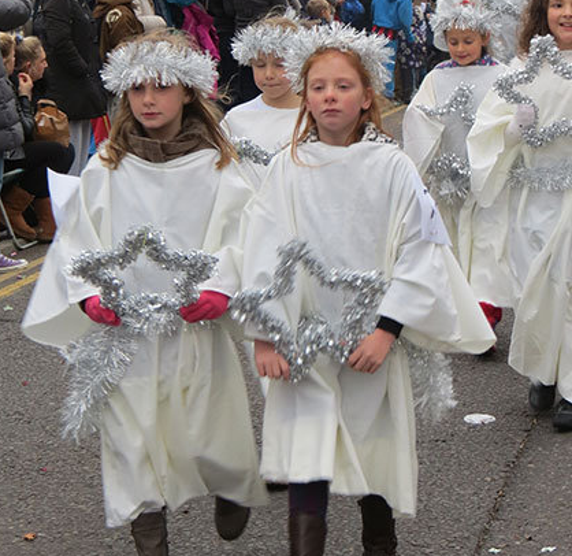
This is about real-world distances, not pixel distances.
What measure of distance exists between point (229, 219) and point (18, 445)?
84.2 inches

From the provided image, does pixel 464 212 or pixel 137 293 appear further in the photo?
pixel 464 212

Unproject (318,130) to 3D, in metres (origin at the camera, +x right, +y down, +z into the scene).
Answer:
(0.10, -0.44, 4.22)

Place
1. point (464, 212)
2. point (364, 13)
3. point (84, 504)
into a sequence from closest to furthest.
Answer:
point (84, 504)
point (464, 212)
point (364, 13)

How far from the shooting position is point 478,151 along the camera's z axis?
19.9ft

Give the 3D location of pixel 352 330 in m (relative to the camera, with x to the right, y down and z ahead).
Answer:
(0.19, 0.15, 4.04)

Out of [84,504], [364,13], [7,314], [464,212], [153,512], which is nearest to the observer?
[153,512]

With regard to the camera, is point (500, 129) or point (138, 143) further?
point (500, 129)

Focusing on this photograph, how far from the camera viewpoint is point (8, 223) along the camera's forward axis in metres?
10.1

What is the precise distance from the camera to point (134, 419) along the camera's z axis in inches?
167

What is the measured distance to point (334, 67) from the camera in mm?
4149

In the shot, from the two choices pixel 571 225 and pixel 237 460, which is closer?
pixel 237 460

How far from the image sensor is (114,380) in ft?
13.8

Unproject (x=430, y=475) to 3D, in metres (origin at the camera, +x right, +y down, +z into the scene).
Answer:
(0.55, 0.75, 5.38)

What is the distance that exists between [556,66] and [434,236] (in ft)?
6.91

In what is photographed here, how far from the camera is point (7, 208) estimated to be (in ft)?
33.9

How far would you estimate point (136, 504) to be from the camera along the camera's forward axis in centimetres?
417

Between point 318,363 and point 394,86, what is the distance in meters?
14.4

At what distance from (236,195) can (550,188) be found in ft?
6.83

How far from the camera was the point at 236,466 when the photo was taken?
430cm

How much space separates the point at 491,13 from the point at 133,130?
10.5 feet

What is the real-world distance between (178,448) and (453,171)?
10.0 ft

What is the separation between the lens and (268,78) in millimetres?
5744
